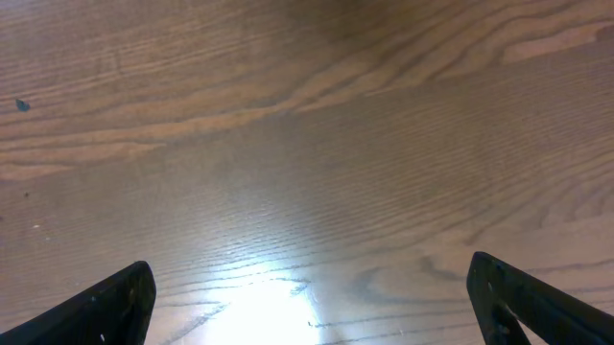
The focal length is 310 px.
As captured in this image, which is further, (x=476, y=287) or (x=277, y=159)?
(x=277, y=159)

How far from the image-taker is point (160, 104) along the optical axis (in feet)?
1.073

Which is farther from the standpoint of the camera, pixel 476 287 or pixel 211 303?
pixel 211 303

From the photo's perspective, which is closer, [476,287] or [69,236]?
[476,287]

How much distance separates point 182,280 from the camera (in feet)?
1.101

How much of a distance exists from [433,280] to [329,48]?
27.1 centimetres

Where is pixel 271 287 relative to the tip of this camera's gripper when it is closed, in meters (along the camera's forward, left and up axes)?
(0.241, 0.035, -0.090)

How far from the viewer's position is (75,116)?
1.076 ft

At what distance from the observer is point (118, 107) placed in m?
0.327

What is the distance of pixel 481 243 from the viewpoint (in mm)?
332

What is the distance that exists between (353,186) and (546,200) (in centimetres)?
20.7

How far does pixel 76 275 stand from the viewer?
33.6 centimetres

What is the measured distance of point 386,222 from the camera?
0.331 metres

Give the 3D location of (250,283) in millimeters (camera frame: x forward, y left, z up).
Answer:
(335, 57, -121)

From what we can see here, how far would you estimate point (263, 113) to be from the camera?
0.327 metres

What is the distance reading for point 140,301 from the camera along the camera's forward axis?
88 mm

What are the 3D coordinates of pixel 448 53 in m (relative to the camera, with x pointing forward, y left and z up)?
(0.324, -0.151, 0.124)

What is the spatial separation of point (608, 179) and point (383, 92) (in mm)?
258

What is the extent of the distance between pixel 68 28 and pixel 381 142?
0.350 m

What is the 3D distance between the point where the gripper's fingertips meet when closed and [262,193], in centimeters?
24.0

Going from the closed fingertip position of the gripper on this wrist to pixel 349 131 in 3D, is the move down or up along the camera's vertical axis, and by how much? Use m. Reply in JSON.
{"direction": "up", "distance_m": 0.076}

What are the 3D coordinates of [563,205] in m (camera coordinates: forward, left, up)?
(0.329, -0.277, -0.037)

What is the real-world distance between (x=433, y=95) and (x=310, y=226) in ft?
0.621

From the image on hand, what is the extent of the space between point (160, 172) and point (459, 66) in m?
0.334

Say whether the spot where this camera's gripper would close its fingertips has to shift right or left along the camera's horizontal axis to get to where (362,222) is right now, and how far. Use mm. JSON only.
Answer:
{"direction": "right", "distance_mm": 62}
